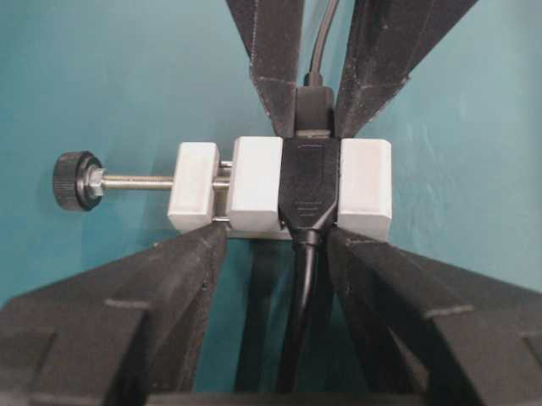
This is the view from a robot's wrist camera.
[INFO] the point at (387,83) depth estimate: 13.5 cm.
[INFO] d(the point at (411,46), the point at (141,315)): 8.4 cm.
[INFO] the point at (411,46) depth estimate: 12.4 cm.
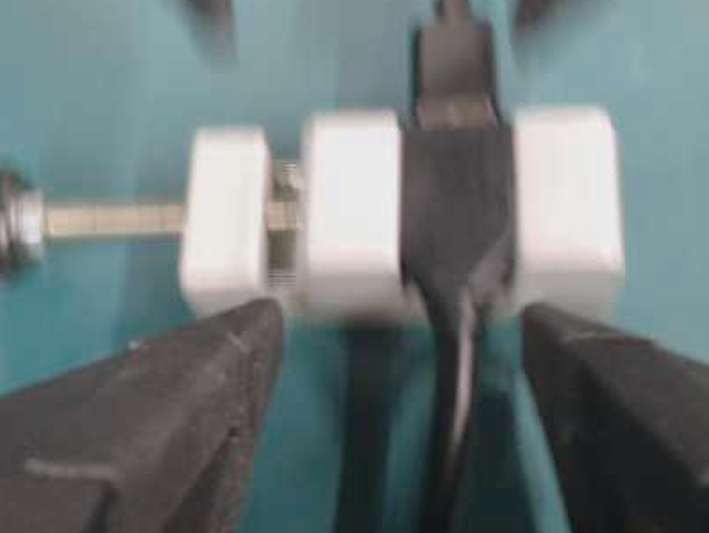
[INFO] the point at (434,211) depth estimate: 15.3 cm.
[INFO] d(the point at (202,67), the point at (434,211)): 7.2 cm.
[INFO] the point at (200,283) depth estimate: 16.1 cm.
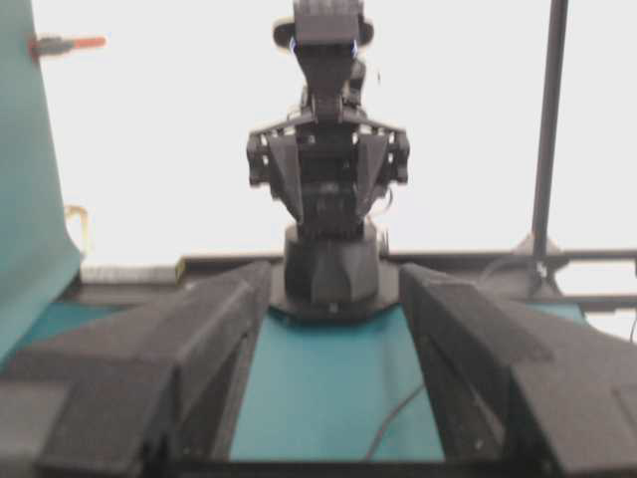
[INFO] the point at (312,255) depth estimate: 73.6 cm.
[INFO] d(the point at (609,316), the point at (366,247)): 29.2 cm.
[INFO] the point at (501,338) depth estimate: 10.1 cm.
